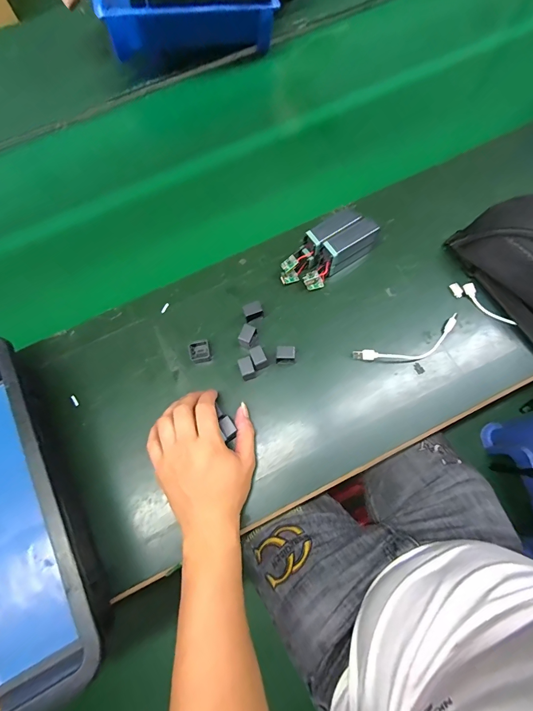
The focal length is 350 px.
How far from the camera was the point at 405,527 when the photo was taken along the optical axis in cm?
51.9

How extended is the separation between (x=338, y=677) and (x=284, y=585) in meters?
0.114

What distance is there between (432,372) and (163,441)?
0.335m

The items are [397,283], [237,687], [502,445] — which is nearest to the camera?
[237,687]

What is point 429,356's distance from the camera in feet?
1.451

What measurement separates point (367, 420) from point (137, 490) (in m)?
0.294

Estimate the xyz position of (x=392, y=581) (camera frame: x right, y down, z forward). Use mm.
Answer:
(160, 286, 439)

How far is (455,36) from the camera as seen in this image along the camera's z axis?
0.828 metres

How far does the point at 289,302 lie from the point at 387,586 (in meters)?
0.385

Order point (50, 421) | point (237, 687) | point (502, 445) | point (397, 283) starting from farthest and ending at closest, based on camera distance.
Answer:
point (502, 445) > point (397, 283) > point (50, 421) > point (237, 687)

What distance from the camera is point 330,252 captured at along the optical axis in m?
0.439

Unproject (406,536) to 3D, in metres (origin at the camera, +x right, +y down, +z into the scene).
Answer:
(0.198, 0.256, 0.488)

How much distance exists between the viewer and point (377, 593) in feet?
1.436

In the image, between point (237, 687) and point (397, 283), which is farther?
point (397, 283)

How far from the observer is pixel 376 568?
1.515 ft

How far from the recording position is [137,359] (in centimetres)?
45.6

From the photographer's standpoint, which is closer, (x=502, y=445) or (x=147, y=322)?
(x=147, y=322)

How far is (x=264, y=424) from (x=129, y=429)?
6.59 inches

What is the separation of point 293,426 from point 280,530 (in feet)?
0.699

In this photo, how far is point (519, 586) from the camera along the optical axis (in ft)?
1.065

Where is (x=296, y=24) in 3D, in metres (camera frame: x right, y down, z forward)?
(0.057, -0.622, 0.649)

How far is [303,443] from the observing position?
422 mm

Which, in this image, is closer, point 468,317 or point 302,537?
point 468,317
